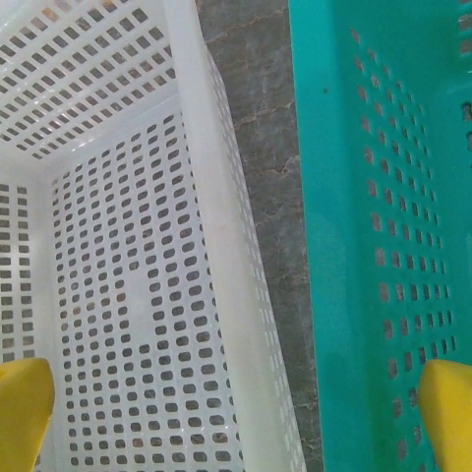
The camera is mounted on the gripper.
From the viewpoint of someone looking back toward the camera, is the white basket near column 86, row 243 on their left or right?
right
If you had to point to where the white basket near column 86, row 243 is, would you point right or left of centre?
left
